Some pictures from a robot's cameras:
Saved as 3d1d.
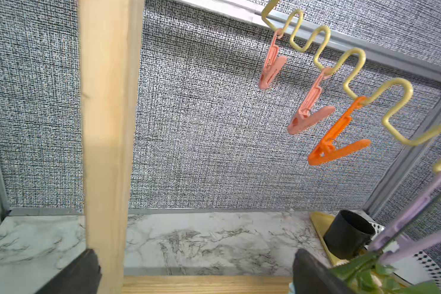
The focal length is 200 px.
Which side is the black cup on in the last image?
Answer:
right
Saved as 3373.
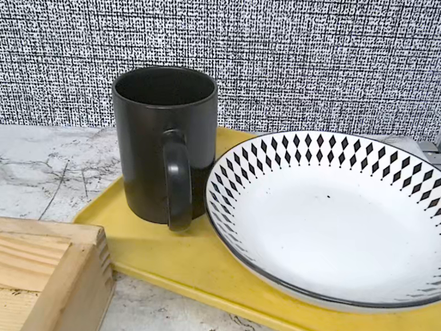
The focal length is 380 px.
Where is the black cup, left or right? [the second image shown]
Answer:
left
